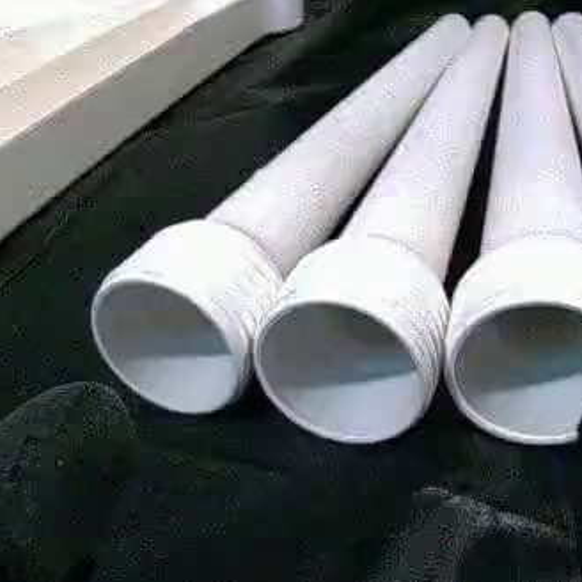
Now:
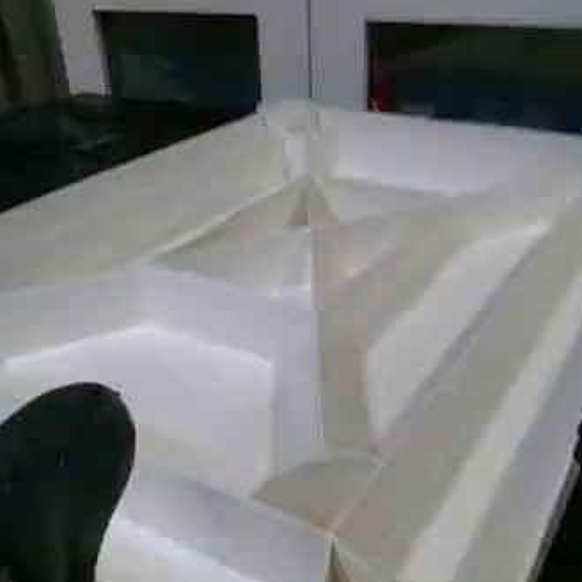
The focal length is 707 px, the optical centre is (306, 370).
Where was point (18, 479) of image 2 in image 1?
on the gripper
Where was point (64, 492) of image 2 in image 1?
on the gripper
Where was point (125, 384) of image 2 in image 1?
out of view
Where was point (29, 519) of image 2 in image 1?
on the gripper
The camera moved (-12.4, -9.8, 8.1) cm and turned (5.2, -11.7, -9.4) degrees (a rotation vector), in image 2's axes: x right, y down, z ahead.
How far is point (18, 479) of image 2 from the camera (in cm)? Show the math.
Match in image 1: it moves with the camera, so can't triangulate
Estimated depth ≈ 7.8 cm
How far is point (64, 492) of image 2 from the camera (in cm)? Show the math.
Match in image 1: it moves with the camera, so can't triangulate
Estimated depth ≈ 8.3 cm
